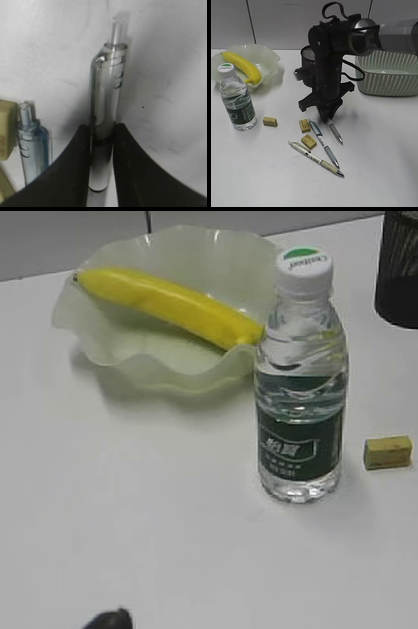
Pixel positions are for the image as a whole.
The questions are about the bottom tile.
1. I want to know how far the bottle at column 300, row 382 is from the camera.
39.1 cm or so.
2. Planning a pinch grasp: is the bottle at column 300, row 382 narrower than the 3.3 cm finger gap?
No
